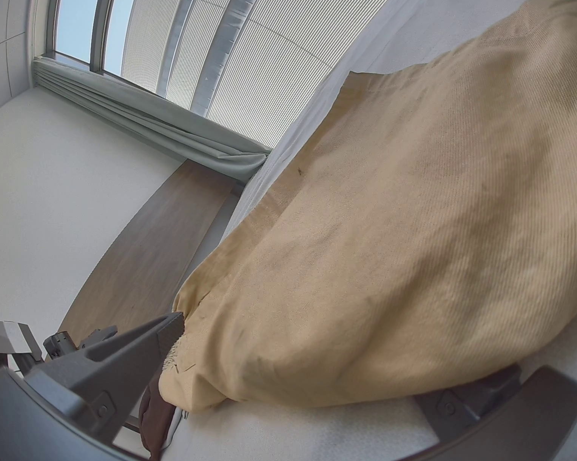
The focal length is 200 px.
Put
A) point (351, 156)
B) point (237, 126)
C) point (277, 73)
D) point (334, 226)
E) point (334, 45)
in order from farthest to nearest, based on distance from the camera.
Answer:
1. point (237, 126)
2. point (277, 73)
3. point (334, 45)
4. point (351, 156)
5. point (334, 226)

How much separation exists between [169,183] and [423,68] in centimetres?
126.2

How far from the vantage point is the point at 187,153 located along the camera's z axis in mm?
1058

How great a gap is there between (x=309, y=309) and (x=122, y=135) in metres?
1.660

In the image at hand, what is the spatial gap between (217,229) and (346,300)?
1.101 metres

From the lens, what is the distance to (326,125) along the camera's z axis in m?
0.207

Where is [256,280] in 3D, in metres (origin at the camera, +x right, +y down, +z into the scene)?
(-0.019, 0.030, 0.114)

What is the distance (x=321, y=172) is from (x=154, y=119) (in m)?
1.307

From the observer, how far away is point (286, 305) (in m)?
0.078

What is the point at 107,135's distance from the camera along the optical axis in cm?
93.3

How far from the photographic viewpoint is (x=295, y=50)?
31.48 inches

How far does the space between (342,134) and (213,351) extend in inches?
8.49

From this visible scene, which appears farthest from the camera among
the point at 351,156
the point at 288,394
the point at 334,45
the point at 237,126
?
the point at 237,126

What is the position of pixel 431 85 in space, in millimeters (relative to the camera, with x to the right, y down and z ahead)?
(85, -81, 81)

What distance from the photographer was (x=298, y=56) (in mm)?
824

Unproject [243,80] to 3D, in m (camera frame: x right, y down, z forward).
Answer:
(-0.257, -0.898, 0.959)

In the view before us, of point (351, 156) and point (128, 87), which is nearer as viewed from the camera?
point (351, 156)

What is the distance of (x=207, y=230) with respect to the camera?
102.9 centimetres

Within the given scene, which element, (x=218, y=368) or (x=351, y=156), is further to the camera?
(x=351, y=156)

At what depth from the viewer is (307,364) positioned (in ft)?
0.180

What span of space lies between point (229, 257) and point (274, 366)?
0.225 m

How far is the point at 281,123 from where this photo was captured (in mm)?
1129

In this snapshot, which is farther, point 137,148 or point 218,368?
point 137,148
